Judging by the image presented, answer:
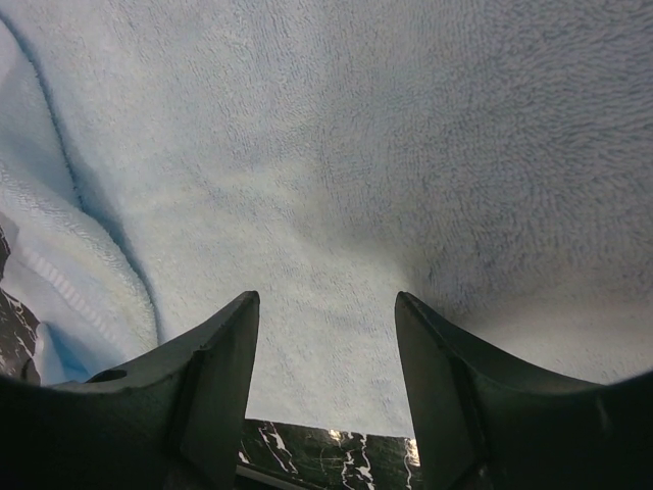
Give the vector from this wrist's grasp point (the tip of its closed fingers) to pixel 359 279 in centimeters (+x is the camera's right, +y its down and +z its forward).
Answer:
(1.5, -0.6, 3.4)

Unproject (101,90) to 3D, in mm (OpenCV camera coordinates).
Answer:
(-116, -81, 201)

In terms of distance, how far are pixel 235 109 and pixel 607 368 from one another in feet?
0.597

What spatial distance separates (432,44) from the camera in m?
0.124

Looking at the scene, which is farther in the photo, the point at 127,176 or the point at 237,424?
the point at 127,176

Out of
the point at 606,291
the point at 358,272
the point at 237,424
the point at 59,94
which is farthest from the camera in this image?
the point at 59,94

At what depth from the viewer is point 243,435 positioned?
299 mm

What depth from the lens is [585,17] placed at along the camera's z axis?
10.5 centimetres

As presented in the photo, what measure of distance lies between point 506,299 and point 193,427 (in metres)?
0.125

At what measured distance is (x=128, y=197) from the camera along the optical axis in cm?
23.0

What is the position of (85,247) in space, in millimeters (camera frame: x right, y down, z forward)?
(-159, -1, 256)

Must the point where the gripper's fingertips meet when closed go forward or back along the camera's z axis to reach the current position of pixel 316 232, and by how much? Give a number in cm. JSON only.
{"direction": "forward", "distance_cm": 3.3}

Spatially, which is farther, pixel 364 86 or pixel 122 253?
pixel 122 253

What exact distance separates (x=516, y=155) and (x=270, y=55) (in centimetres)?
9.7

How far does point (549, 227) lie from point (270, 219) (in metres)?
0.117

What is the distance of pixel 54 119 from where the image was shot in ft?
0.751

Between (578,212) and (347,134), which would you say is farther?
(347,134)

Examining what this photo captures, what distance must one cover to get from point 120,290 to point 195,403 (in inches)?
8.51

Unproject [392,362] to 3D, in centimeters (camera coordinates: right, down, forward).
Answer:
(3.1, 5.6, 19.8)

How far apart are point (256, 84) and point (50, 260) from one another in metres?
0.229

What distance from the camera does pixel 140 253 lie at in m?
0.251

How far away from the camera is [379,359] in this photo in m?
0.201

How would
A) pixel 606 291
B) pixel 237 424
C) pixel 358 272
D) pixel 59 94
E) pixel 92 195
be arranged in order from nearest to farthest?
1. pixel 237 424
2. pixel 606 291
3. pixel 358 272
4. pixel 59 94
5. pixel 92 195

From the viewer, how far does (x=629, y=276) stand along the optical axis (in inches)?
5.13

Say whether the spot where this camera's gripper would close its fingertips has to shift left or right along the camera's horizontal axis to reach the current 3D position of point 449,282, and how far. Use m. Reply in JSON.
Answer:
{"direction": "right", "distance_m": 0.050}

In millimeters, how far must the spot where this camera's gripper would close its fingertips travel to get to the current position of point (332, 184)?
50

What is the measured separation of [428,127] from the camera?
0.452 ft
